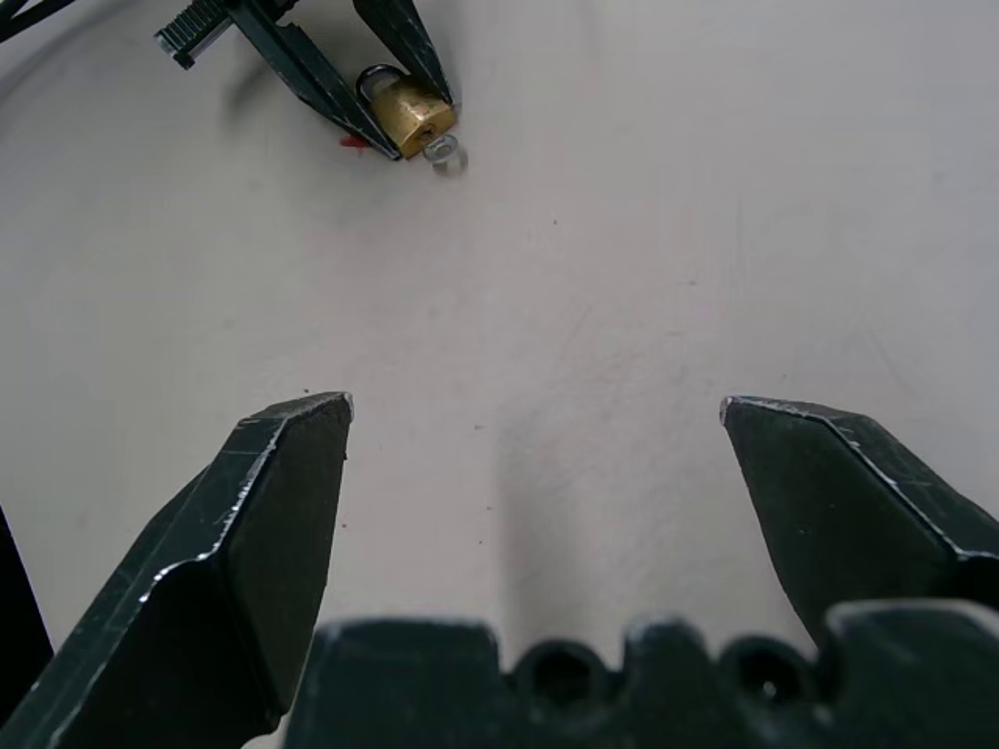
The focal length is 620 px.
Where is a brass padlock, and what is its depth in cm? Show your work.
Pixel: (414, 116)
Opposite edges: (378, 122), (423, 87)
Size in pixels = √((423 - 378)² + (122 - 87)²) = 57 px
Physical size ≈ 1.9 cm
Distance from the camera = focal length · physical size / size in pixels = 620 · 1.9 / 57 = 20.7 cm
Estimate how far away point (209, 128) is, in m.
0.228
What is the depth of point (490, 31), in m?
0.220
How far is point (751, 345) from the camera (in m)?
0.167
